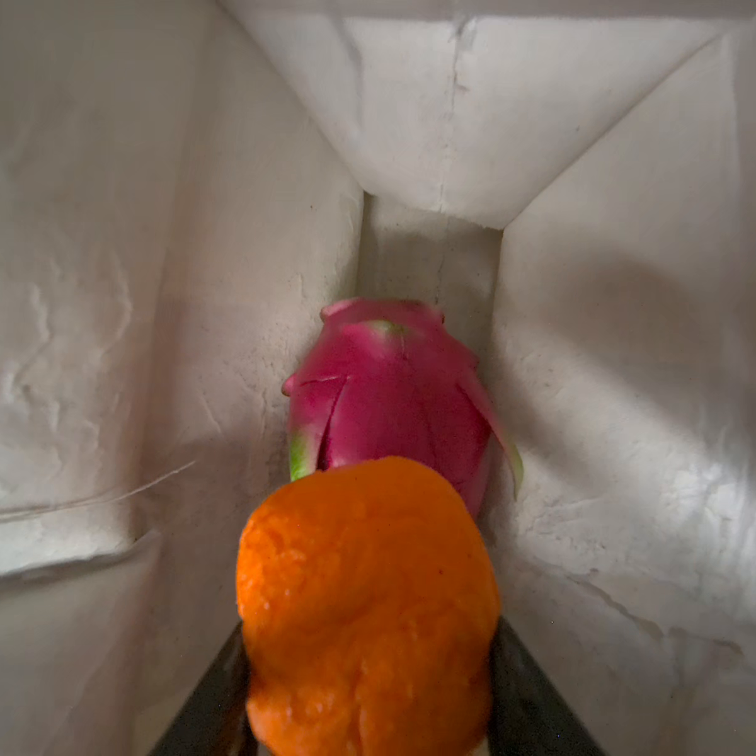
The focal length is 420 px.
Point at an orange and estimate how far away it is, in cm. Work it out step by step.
Pixel: (363, 576)
Opposite edges: (238, 606), (499, 606)
Size in pixels = 499 - 238 = 261 px
Actual size ≈ 4.9 cm
Distance = focal length × actual size / size in pixels = 420 × 4.9 / 261 = 7.9 cm
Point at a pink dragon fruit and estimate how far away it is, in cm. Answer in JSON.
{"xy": [387, 395], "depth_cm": 15.4}
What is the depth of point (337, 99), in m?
0.128
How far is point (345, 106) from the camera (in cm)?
13.2
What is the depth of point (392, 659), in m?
0.070
